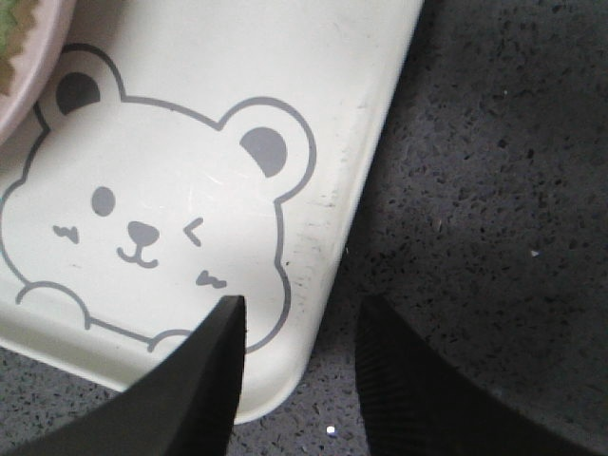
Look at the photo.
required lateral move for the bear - left
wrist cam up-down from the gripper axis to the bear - up by 0.011 metres
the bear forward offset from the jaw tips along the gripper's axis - 0.055 metres
